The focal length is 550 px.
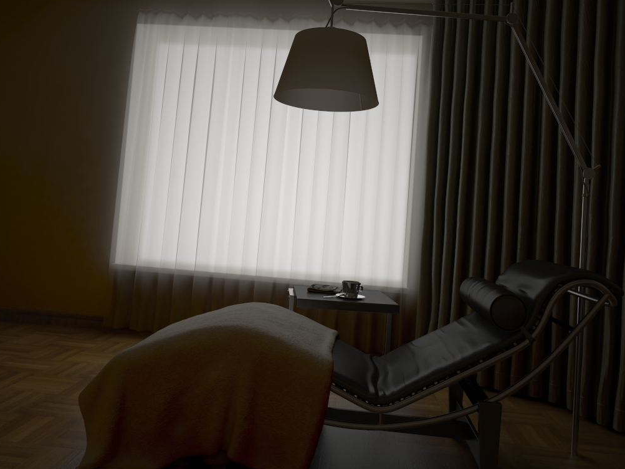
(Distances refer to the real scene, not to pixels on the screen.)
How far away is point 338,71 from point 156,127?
2.11 meters

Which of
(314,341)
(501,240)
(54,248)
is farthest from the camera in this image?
(54,248)

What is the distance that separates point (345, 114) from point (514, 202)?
1.27 metres

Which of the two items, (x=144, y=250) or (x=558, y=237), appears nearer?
(x=558, y=237)

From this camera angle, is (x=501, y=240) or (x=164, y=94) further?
(x=164, y=94)

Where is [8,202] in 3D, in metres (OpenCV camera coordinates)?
(-2.24, -0.24, 4.04)

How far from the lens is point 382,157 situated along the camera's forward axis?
146 inches

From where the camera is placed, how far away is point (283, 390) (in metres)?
1.93

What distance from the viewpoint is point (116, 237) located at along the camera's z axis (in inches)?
153

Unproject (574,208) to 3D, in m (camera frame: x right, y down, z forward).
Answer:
(1.38, -0.14, 2.91)

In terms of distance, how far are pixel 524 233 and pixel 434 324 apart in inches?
32.8

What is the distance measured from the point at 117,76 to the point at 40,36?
682mm

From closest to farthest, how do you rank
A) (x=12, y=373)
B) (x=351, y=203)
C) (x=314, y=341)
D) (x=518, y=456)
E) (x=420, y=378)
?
(x=420, y=378) → (x=314, y=341) → (x=518, y=456) → (x=12, y=373) → (x=351, y=203)

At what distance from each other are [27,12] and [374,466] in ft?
12.9

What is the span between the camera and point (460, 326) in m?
2.31

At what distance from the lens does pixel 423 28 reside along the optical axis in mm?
3676

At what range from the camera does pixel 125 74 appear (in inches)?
155

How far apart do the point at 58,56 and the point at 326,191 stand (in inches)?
88.2

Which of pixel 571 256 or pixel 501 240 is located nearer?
pixel 571 256

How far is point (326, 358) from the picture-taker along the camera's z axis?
1978mm

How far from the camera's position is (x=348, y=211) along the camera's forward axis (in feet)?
12.4

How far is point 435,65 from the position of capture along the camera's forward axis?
3.54 m

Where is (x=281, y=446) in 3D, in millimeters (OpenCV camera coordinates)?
(-105, 712, 1923)
